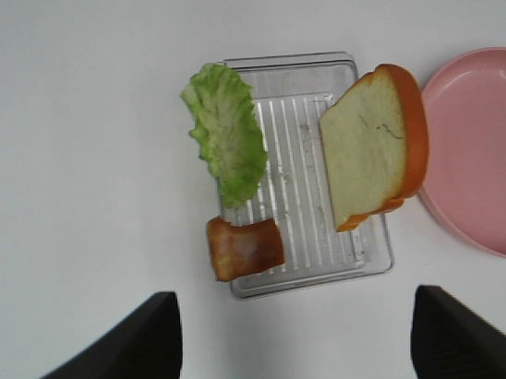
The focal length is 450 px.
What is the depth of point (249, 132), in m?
0.411
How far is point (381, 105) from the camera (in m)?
0.319
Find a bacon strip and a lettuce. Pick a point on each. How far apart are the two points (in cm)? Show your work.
Bacon strip: at (249, 249), depth ≈ 39.0 cm
Lettuce: at (216, 96), depth ≈ 37.2 cm
Difference in the image plane ≈ 12.9 cm
Depth difference = 39.0 - 37.2 = 1.8 cm
Distance = √(difference in the image plane² + depth difference²) = √(12.9² + 1.8²) = 13.0 cm
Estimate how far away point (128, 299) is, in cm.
37.2
